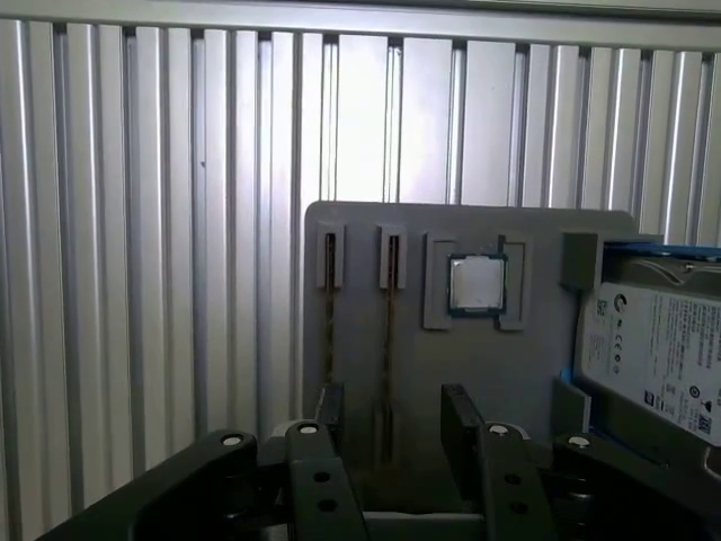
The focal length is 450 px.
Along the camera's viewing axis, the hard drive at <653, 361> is 21.0 centimetres out.
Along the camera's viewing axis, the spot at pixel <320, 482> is 8.8 centimetres out.
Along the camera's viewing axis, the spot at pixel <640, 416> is 21.9 centimetres out.
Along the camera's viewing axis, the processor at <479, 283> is 26.4 centimetres out.
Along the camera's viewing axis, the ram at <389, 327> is 27.2 centimetres out.
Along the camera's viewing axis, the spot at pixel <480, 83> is 27.1 centimetres out.
